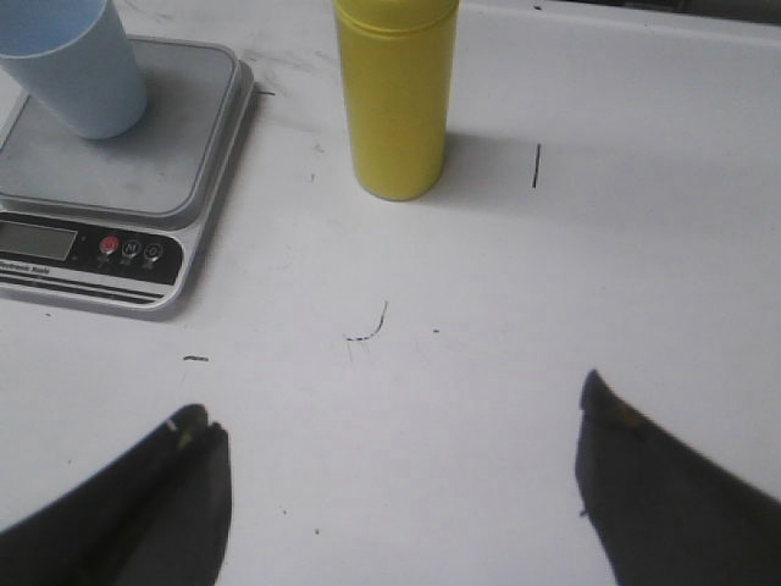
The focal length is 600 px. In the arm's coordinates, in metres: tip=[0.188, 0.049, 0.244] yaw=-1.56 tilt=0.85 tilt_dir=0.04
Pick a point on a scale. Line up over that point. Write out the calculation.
Scale: pixel (104, 219)
Spot straight below the gripper: (421, 546)
Error right in the picture ≈ -0.196 m
Error up in the picture ≈ 0.195 m
Picture right, in the arm's axes = (cos(yaw), sin(yaw)) = (cos(-1.56), sin(-1.56)) = (0.011, -1.000)
Picture up, in the arm's axes = (-sin(yaw), cos(yaw)) = (1.000, 0.011)
Move = error right · picture right + error up · picture up = -0.196 · (0.011, -1.000) + 0.195 · (1.000, 0.011) = (0.193, 0.198) m
Goal = tip + move = (0.188, 0.049) + (0.193, 0.198) = (0.381, 0.247) m
Distance to move = √(0.193² + 0.198²) = 0.277 m
Lined up to begin with (within 0.02 m)? 0.277 ≥ 0.02, so no
